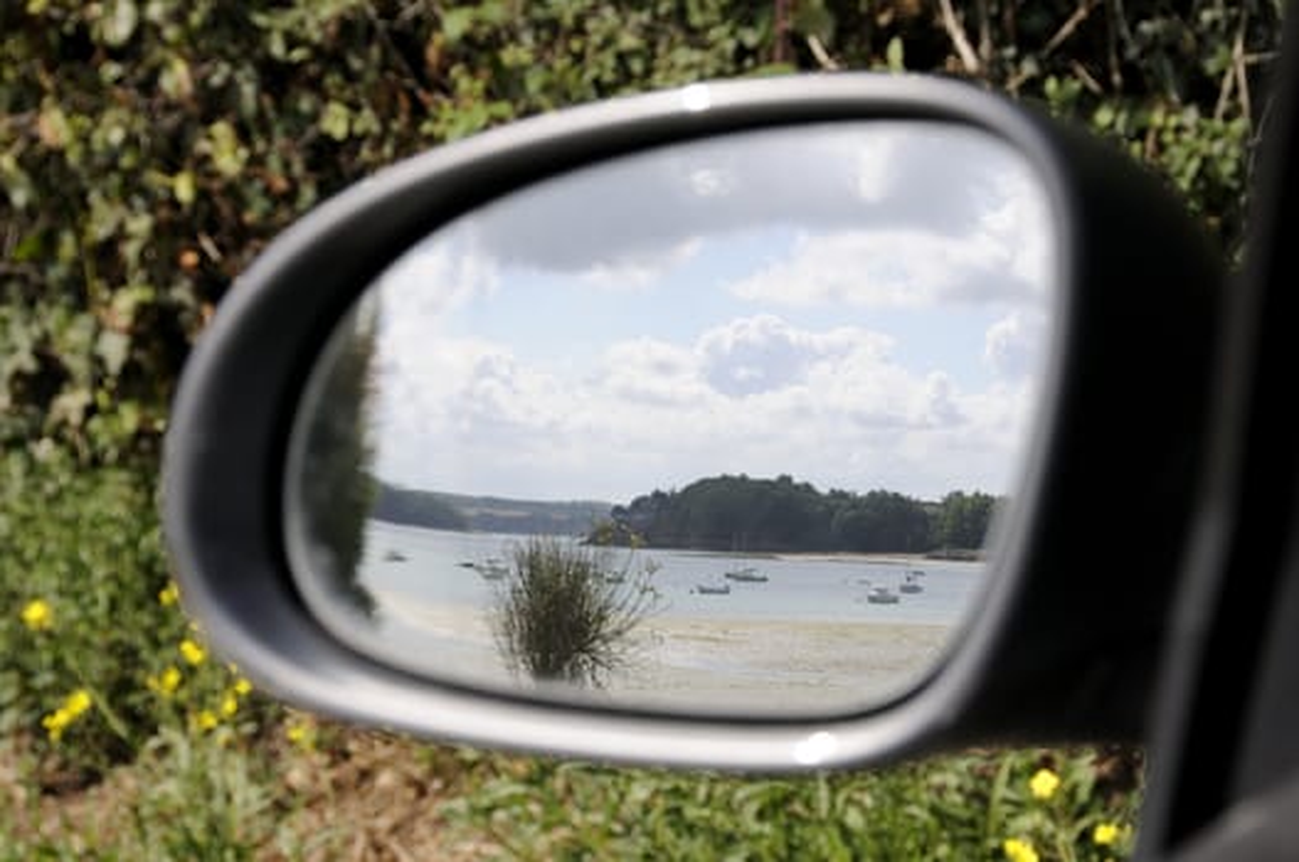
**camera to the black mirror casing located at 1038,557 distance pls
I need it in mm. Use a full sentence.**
In this image, the depth of the black mirror casing located at 1038,557 is roughly 636 millimeters.

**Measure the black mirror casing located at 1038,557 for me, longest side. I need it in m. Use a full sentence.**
The overall length of the black mirror casing located at 1038,557 works out to 0.230 meters.

